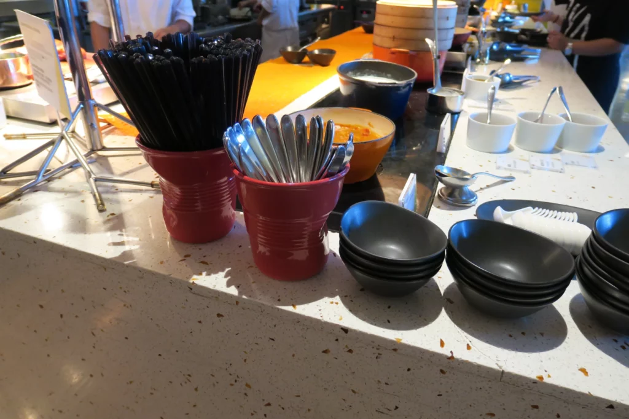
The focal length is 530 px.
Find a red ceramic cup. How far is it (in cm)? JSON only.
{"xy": [289, 224], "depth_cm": 64.7}
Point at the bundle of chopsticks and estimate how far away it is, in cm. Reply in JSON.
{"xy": [182, 86], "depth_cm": 61.1}
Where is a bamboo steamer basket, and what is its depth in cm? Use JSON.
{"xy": [410, 43], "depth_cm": 144.1}
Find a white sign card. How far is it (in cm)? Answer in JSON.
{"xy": [44, 61], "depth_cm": 86.2}
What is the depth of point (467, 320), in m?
0.643
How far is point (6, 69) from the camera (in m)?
1.228
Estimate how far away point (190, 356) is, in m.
0.757
